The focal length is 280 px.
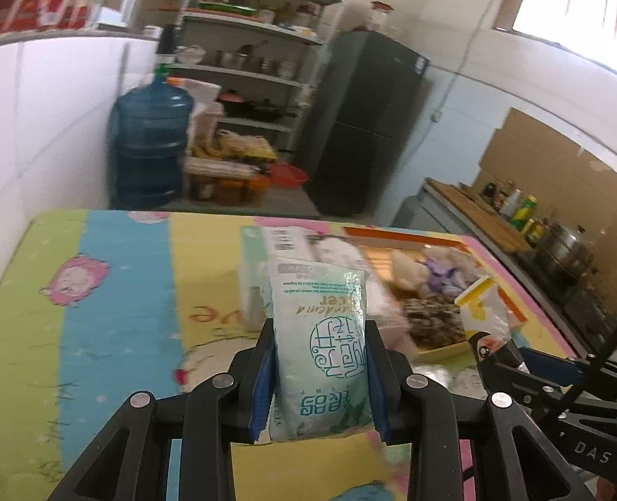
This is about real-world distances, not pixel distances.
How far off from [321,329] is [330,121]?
199.0 centimetres

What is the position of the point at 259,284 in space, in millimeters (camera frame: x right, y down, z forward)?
(-41, 28, 233)

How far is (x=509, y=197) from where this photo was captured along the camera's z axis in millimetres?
1321

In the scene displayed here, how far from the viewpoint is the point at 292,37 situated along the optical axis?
156.3 cm

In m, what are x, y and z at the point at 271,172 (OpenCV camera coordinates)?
(-0.169, -0.353, 1.252)

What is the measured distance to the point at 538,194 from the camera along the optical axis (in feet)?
3.881

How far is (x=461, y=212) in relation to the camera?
3.724ft

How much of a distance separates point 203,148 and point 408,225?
1.153 m

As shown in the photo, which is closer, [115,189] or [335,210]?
[115,189]

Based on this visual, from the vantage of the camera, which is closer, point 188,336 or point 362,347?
point 362,347

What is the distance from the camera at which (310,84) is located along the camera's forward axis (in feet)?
5.608

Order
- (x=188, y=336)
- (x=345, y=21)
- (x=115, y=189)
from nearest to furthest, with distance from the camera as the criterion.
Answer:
(x=188, y=336)
(x=115, y=189)
(x=345, y=21)

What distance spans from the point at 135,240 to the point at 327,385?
1.056ft

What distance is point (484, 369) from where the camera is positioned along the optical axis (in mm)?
146

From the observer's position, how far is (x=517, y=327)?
1.196ft

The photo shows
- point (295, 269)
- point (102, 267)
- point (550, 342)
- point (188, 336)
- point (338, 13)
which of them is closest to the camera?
point (295, 269)

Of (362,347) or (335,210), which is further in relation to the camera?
(335,210)

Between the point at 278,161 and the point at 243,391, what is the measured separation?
4.725 feet

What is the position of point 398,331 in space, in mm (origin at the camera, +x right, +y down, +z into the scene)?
(88, 81, 263)

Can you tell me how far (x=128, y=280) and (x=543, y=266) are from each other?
131.6cm

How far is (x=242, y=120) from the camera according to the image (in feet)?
5.921

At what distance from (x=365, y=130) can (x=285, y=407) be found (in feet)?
6.913

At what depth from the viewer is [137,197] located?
2.739 feet
